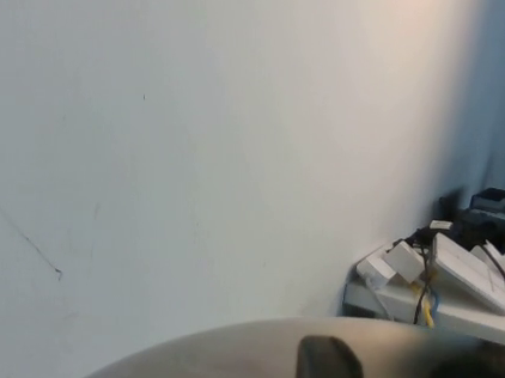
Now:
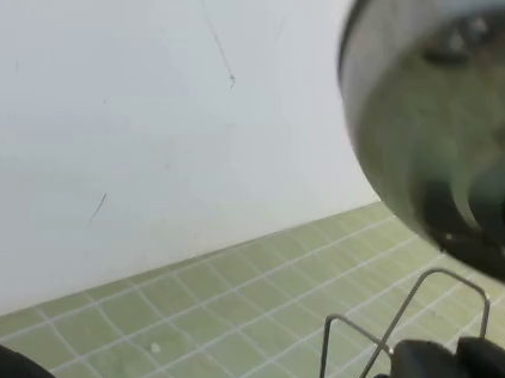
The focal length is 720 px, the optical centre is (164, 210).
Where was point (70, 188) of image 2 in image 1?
out of view
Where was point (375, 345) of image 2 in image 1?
out of view
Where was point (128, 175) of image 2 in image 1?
out of view
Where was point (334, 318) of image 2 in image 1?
out of view
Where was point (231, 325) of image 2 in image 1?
out of view
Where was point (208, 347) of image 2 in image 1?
out of view
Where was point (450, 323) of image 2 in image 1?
out of view
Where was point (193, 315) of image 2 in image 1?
out of view
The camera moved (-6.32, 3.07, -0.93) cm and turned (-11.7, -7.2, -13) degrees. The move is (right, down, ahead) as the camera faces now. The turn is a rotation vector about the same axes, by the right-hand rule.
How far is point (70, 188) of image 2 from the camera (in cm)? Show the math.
Same point in image 1: out of view, so can't triangulate
Estimated depth ≈ 53.9 cm
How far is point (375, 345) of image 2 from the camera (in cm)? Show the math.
Same point in image 1: out of view, so can't triangulate
Estimated depth ≈ 70.0 cm
